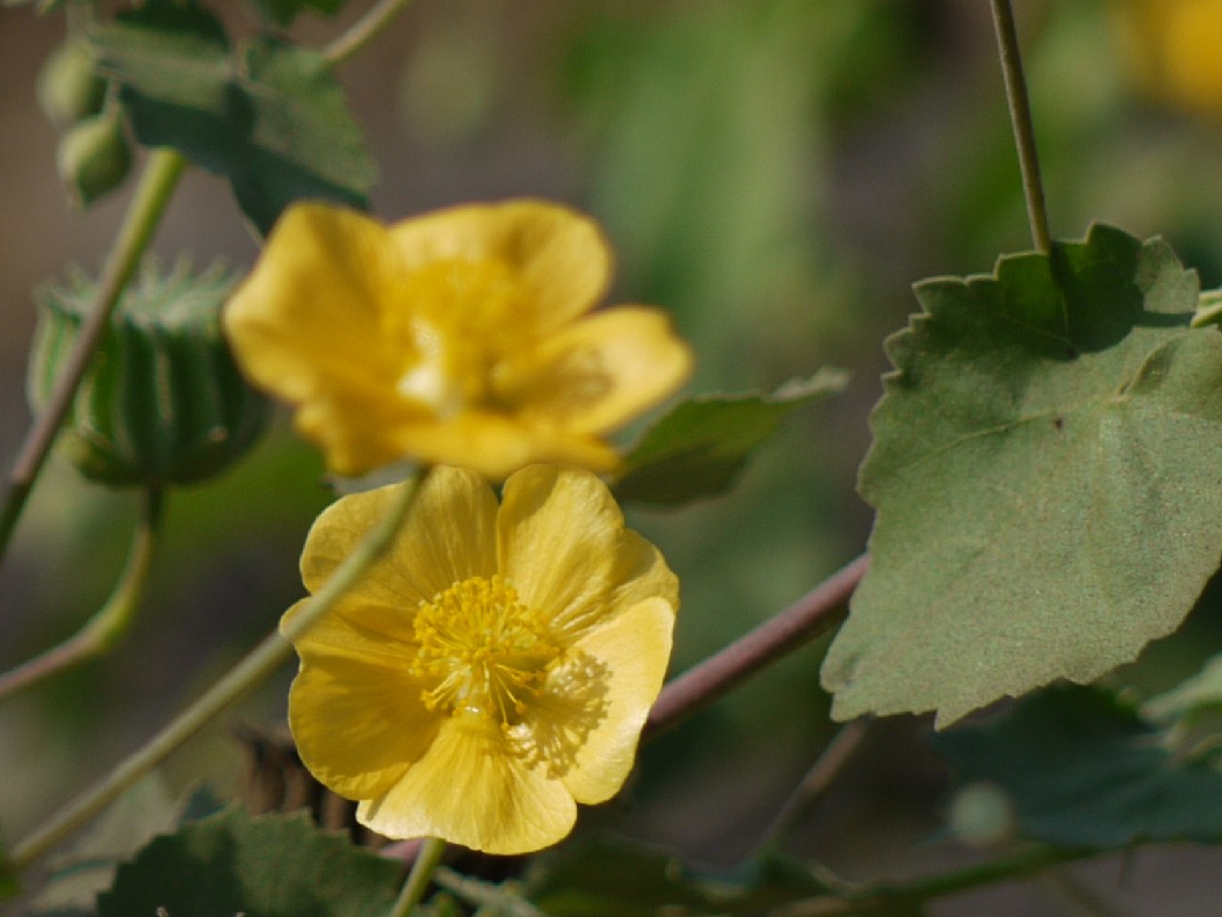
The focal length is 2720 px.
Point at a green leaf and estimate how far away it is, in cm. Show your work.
Pixel: (1047, 479)
Opposite edges: (886, 714), (1184, 269)
Size in pixels = √((1184 − 886)² + (714 − 269)²) = 536 px
Real size ≈ 4.0 cm
Depth = focal length × real size ÷ size in pixels = 2720 × 4.0 ÷ 536 = 20.3 cm
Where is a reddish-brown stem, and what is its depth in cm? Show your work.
Pixel: (756, 649)
Opposite edges: (645, 726), (869, 563)
Size in pixels = √((869 − 645)² + (726 − 563)²) = 277 px
Real size ≈ 2.2 cm
Depth = focal length × real size ÷ size in pixels = 2720 × 2.2 ÷ 277 = 21.6 cm
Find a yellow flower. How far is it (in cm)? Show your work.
Pixel: (449, 336)
Opposite edges: (229, 312), (691, 366)
Size in pixels = √((691 − 229)² + (366 − 312)²) = 465 px
Real size ≈ 3.0 cm
Depth = focal length × real size ÷ size in pixels = 2720 × 3.0 ÷ 465 = 17.5 cm
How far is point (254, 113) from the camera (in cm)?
22.4
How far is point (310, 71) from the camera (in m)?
0.229
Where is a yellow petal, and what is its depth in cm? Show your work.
Pixel: (500, 443)
Opposite edges: (388, 434), (620, 456)
Size in pixels = √((620 − 388)² + (456 − 434)²) = 233 px
Real size ≈ 1.4 cm
Depth = focal length × real size ÷ size in pixels = 2720 × 1.4 ÷ 233 = 16.3 cm
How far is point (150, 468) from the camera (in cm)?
24.3
